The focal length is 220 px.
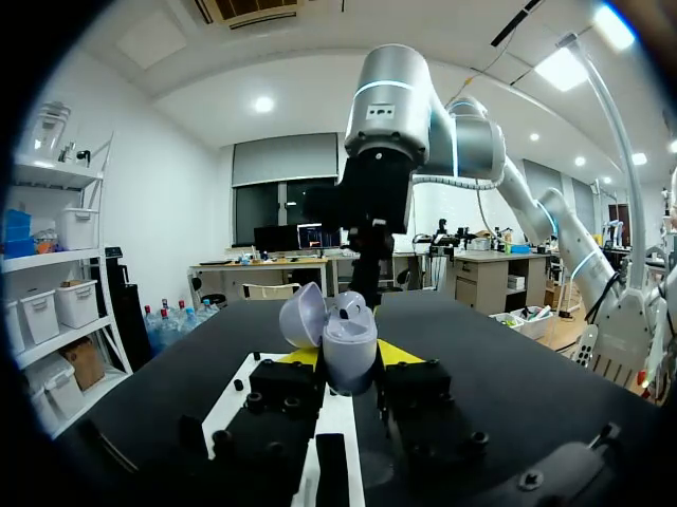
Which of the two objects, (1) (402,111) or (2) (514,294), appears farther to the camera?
(2) (514,294)

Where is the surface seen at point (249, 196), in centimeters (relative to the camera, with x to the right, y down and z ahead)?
(-150.9, -92.6, 305.0)

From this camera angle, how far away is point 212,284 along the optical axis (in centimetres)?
263.2

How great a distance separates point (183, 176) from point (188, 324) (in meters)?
1.857

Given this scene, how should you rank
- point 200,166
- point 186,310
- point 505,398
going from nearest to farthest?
1. point 505,398
2. point 186,310
3. point 200,166

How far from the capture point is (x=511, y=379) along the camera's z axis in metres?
0.197

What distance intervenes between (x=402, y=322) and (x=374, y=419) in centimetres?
28.7

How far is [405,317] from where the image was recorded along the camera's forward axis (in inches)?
19.06

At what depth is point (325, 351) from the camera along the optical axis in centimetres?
9.8

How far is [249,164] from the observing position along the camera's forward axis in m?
2.929

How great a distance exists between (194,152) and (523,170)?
5.233 m

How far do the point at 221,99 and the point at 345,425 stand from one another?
2718 mm

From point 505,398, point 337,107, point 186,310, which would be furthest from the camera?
point 337,107

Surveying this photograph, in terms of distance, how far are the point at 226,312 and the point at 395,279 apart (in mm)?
2259

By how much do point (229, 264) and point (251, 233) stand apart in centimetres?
95.7

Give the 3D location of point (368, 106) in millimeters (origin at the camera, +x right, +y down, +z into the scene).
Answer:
(21, -158, 192)

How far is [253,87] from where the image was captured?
158.8 centimetres

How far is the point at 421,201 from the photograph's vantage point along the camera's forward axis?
2.904 meters

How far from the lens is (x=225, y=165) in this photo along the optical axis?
113.55 inches

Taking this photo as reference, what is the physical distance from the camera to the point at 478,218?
2.878 meters

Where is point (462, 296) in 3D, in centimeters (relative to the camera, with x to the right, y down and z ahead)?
(102.0, 34.3, 179.3)

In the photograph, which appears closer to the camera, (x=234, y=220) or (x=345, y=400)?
(x=345, y=400)

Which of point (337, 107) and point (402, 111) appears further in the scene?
point (337, 107)
